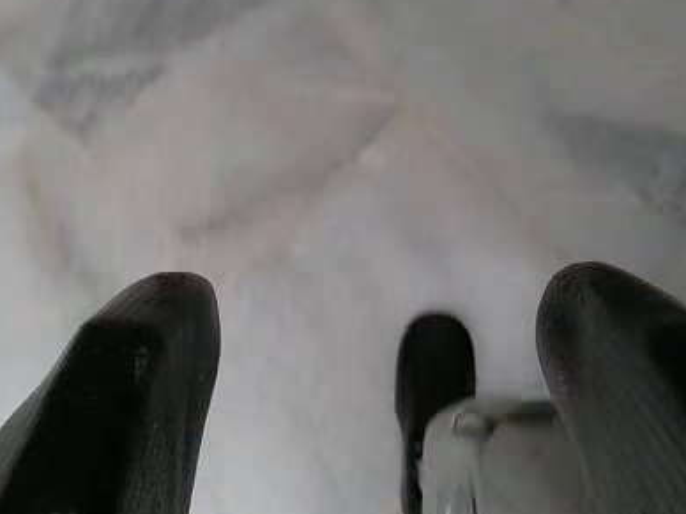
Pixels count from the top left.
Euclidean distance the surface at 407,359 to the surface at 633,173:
281 mm
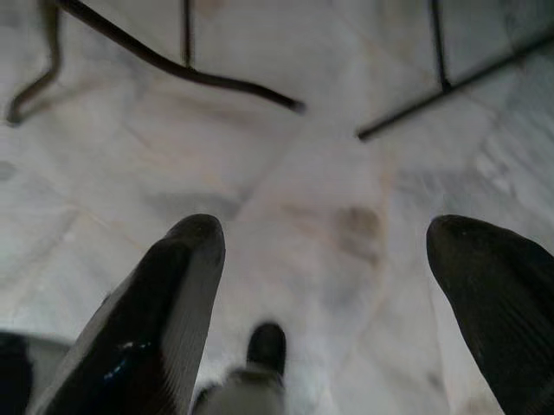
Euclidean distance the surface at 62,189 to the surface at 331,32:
716 mm
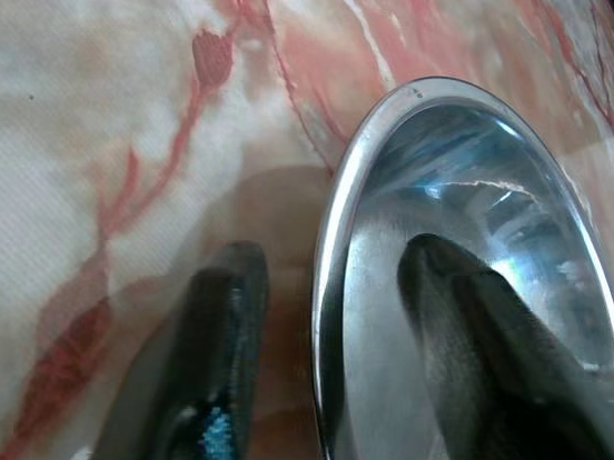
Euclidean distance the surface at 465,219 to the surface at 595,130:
301 mm
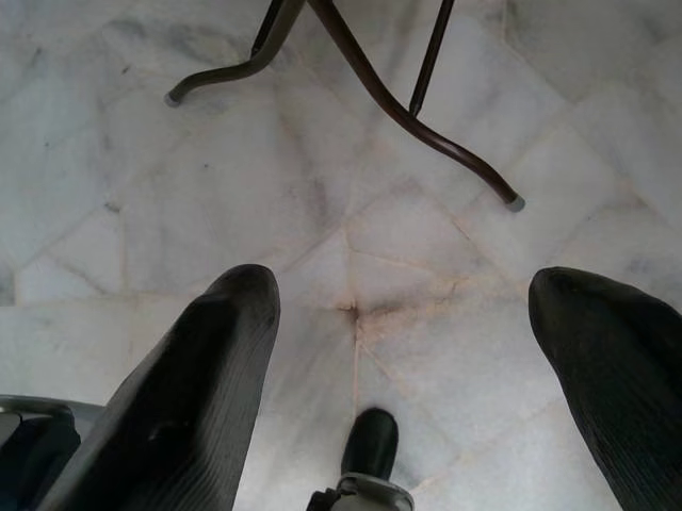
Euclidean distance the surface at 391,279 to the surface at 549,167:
331 mm
